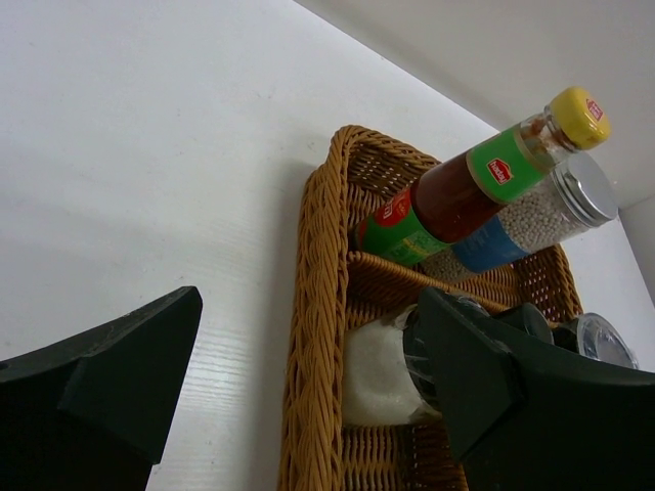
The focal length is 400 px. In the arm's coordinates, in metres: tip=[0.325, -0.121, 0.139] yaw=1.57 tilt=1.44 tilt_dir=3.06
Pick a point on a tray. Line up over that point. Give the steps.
Tray: pixel (314, 435)
Going straight down, the gripper lands at: (201, 368)
Gap right in the picture ≈ 0.047 m
Gap up in the picture ≈ -0.039 m
Picture right, in the arm's axes = (cos(yaw), sin(yaw)) = (cos(1.57), sin(1.57)) = (0.001, 1.000)
Picture up, in the arm's axes = (-sin(yaw), cos(yaw)) = (-1.000, 0.001)
Move = gap right · picture right + gap up · picture up = 0.047 · (0.001, 1.000) + (-0.039) · (-1.000, 0.001) = (0.039, 0.047) m
New position = tip + move = (0.325, -0.121) + (0.039, 0.047) = (0.364, -0.074) m
Distance to move = √(0.039² + 0.047²) = 0.061 m
Already lined up (within 0.02 m)? 0.061 ≥ 0.02, so no
